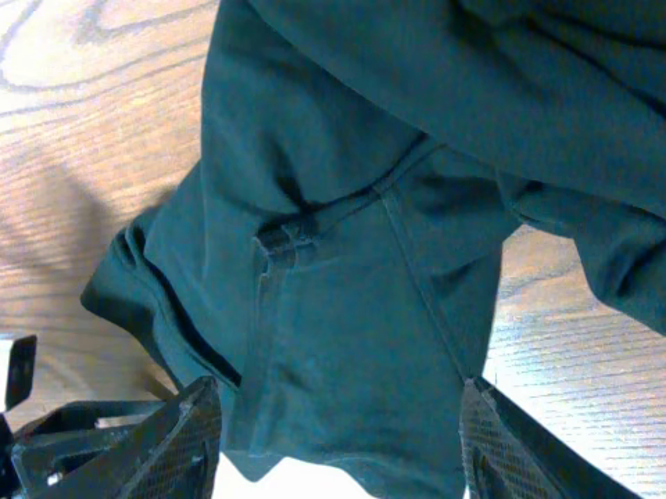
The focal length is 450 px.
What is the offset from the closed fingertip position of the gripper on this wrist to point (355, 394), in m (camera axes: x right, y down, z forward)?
(0.012, 0.050, 0.168)

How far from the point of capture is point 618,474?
22.9 centimetres

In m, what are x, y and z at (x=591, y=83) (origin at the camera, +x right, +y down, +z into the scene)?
(0.121, -0.077, 0.206)

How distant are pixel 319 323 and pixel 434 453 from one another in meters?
0.10

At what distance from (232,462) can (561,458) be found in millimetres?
284

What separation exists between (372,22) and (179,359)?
244mm

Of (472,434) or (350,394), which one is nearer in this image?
(472,434)

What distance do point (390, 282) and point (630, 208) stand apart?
12.1 centimetres

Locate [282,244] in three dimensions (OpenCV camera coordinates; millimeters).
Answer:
(-28, -3, 248)

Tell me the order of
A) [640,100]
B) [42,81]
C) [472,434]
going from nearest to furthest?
[472,434] → [640,100] → [42,81]

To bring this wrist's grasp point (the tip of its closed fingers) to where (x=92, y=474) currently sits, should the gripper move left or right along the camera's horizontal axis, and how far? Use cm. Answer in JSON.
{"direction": "left", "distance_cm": 3.2}

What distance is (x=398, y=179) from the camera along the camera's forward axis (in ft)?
0.78

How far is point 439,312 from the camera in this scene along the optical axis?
0.24 m

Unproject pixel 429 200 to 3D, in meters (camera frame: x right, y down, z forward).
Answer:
(0.051, -0.026, 0.236)

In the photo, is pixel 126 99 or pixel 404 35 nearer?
pixel 404 35

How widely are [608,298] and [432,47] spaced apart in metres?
0.15

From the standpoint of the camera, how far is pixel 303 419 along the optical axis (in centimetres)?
27.3

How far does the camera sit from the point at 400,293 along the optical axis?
247mm

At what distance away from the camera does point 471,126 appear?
0.22 meters

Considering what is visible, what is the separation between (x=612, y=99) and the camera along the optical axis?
0.668ft

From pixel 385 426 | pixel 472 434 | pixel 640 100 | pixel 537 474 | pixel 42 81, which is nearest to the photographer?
pixel 537 474

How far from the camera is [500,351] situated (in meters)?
0.24

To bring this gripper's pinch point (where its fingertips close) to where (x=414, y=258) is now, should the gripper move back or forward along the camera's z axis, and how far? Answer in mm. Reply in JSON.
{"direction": "forward", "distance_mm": 145}

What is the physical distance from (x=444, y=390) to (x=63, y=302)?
30.9 cm

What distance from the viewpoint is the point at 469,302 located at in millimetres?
242

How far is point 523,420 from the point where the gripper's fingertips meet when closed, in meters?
0.04

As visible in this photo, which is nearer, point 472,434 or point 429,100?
point 472,434
